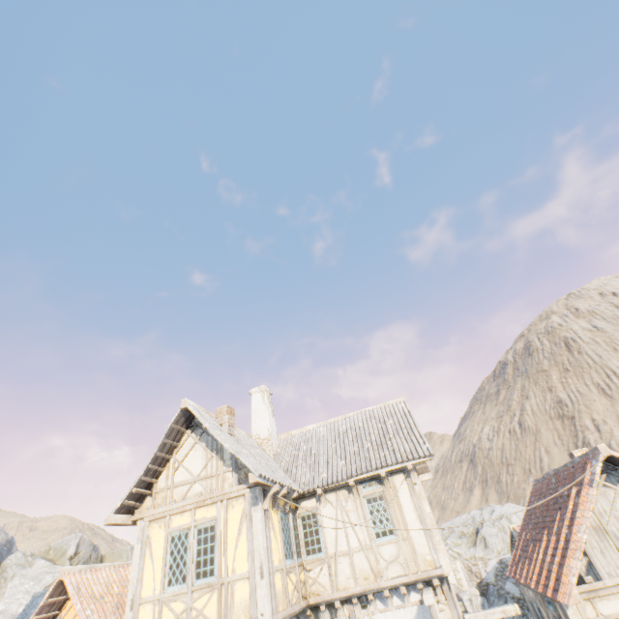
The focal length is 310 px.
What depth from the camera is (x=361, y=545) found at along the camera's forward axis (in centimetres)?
1015

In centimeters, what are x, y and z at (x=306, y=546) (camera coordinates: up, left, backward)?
(-812, 12, -1059)

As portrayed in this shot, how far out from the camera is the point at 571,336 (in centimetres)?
6694

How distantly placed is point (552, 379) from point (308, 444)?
2737 inches

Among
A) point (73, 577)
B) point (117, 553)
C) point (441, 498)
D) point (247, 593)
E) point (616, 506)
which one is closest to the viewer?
point (247, 593)

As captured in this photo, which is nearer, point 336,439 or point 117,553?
point 336,439

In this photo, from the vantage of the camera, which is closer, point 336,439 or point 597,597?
point 597,597

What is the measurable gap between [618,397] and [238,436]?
62312 millimetres

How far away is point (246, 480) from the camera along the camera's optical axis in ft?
30.6

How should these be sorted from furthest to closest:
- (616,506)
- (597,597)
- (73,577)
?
1. (73,577)
2. (616,506)
3. (597,597)

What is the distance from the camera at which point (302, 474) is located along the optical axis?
12.1m

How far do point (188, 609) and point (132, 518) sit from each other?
321 centimetres

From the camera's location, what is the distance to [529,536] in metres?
12.7

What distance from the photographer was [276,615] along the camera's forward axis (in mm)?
7688

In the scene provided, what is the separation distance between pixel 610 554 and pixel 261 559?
971 centimetres

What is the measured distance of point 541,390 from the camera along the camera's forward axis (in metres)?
63.2

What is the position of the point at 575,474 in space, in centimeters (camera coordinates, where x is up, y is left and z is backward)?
(-552, -891, -1035)

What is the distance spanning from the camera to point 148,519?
955 cm

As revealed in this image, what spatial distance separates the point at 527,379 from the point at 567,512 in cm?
7442

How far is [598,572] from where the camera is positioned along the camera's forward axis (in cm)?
852

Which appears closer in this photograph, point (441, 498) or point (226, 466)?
point (226, 466)

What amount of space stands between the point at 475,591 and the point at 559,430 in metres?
43.0

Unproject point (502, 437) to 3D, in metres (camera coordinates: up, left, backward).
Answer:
(-25.93, -39.04, -62.62)
